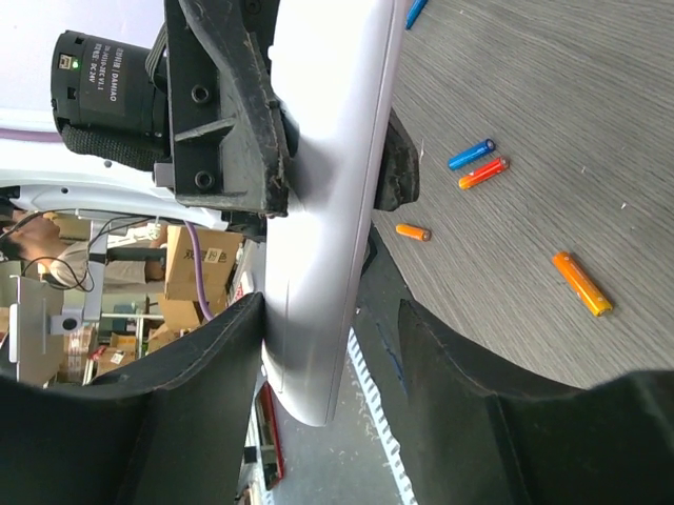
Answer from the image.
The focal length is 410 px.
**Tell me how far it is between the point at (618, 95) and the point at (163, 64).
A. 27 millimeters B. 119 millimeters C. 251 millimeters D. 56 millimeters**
C.

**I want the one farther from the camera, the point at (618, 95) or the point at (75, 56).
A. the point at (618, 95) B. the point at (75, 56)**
A.

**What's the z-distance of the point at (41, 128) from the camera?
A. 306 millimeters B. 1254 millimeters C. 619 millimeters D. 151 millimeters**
A.

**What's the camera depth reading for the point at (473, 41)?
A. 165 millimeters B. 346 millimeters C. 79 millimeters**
B.

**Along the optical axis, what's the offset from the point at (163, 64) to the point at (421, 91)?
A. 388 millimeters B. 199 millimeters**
B.

